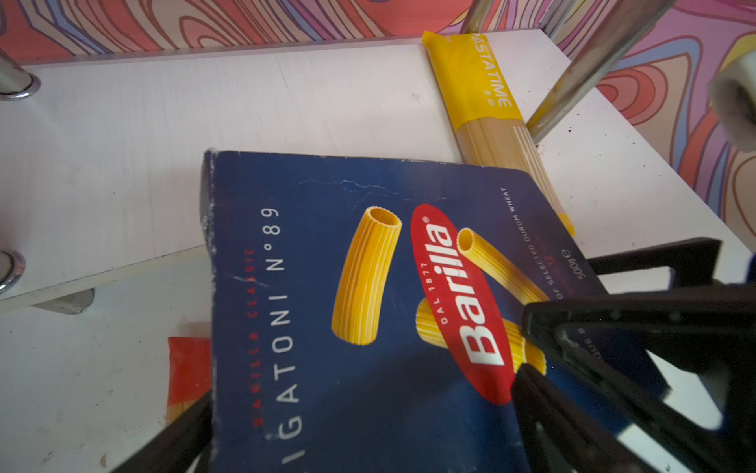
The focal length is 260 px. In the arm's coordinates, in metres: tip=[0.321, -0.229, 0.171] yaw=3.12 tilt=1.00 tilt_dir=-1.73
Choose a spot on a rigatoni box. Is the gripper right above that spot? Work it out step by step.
Rigatoni box: at (327, 266)
Spot straight below the gripper: (378, 385)
Error right in the image ~ -0.022 m
Error up in the image ~ 0.038 m
Image right, in the arm's axes = (cos(yaw), sin(yaw)) = (cos(3.12), sin(3.12)) = (-1.000, 0.022)
Image up, in the arm's axes = (-sin(yaw), cos(yaw)) = (-0.022, -1.000)
Move = error right * image right + error up * image up = -0.022 * (-1.000, 0.022) + 0.038 * (-0.022, -1.000) = (0.021, -0.038) m
New position = tip + move = (0.321, -0.229) + (0.021, -0.038) = (0.342, -0.267) m
Distance to move = sqrt(0.021**2 + (-0.038)**2) = 0.043 m
Lined up (within 0.02 m)? 0.043 >= 0.02, so no
